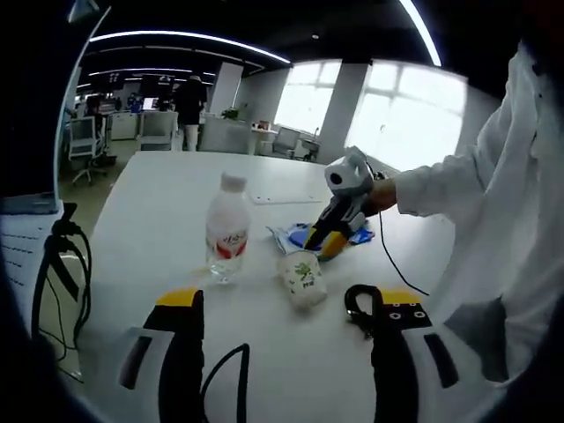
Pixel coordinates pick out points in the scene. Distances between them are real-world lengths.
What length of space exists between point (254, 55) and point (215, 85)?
4.859 feet

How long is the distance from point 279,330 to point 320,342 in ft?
0.208

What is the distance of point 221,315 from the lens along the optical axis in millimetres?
219

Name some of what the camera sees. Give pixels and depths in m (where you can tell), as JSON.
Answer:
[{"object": "water bottle", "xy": [226, 228]}, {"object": "paper cup", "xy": [303, 280], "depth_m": 0.260}]

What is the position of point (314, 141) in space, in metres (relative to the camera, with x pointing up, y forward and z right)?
(1.275, 3.264, 0.484)

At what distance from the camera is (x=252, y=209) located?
1.703 feet

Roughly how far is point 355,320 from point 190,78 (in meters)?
2.957

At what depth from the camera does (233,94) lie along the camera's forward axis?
483.6cm

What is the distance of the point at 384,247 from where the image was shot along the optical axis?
52.3 centimetres

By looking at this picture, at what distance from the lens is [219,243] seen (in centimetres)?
22.5

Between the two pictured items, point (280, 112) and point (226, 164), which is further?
point (280, 112)

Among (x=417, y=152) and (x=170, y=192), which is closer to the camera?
(x=170, y=192)

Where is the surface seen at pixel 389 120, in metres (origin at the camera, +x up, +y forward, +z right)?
(1.363, 2.278, 1.532)

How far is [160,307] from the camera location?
70 mm

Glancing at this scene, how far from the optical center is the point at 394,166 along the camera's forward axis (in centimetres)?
233.4

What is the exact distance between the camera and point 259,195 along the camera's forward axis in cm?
61.6

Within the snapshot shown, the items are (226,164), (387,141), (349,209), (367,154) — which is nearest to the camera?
(349,209)

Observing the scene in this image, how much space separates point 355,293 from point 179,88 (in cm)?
299.4
